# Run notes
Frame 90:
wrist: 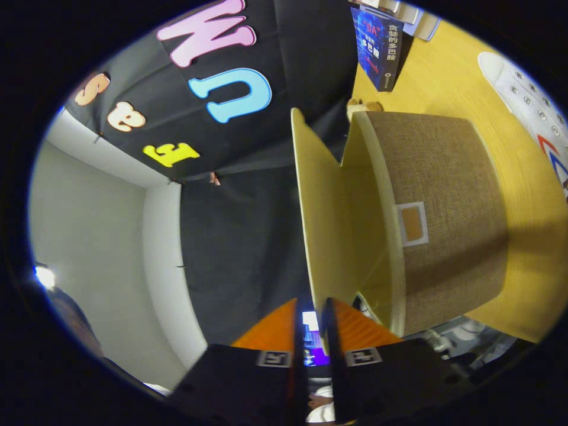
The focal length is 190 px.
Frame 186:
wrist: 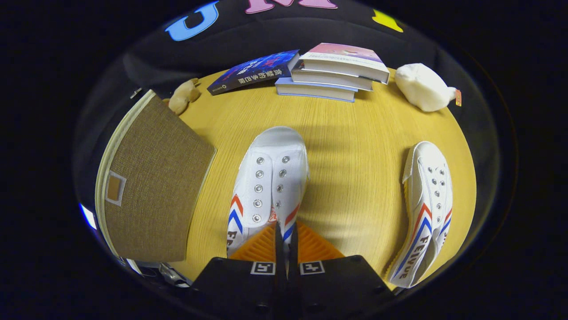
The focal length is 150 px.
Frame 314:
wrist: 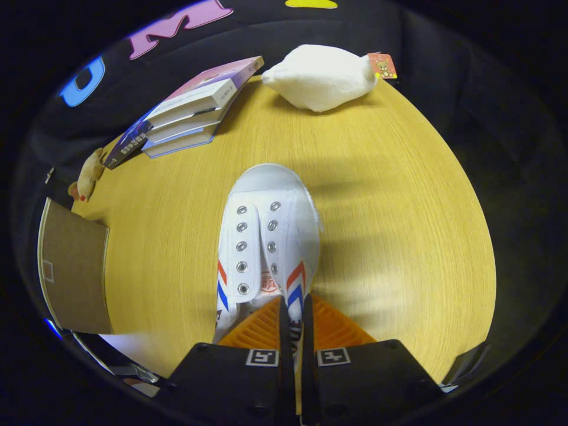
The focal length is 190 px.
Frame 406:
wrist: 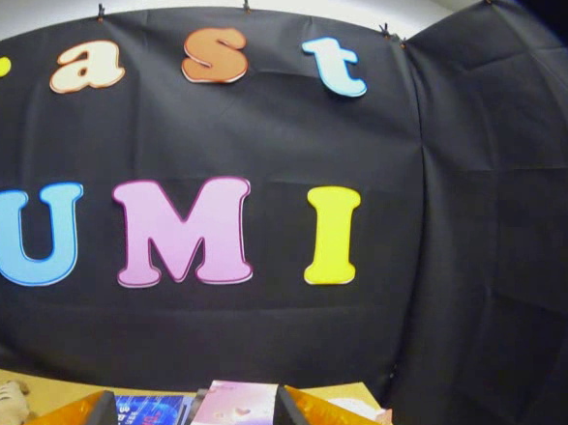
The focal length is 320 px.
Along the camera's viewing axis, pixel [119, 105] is 78 cm out.
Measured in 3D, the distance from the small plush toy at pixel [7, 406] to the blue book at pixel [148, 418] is 37 cm.
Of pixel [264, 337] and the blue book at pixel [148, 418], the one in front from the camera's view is the blue book at pixel [148, 418].
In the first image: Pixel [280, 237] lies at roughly 115 cm from the camera.
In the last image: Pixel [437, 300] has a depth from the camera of 94 cm.
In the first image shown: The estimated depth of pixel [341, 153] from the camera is 108 cm.
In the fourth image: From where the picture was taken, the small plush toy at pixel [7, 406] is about 38 cm away.
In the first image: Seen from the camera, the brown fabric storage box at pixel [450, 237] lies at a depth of 13 cm.
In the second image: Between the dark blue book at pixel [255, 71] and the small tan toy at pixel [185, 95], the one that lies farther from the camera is the small tan toy.
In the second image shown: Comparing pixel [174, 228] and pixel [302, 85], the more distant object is pixel [302, 85].
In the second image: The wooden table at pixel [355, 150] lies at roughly 21 cm from the camera.
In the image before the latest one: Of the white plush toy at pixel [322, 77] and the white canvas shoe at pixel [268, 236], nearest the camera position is the white canvas shoe.
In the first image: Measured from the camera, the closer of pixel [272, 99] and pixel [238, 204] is pixel [272, 99].
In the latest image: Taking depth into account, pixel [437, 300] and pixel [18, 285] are 133 cm apart.
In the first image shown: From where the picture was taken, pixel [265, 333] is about 9 cm away.
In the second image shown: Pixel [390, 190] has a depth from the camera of 17 cm.
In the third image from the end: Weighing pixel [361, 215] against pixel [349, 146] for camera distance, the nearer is pixel [361, 215].
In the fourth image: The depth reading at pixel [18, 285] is 68 cm.
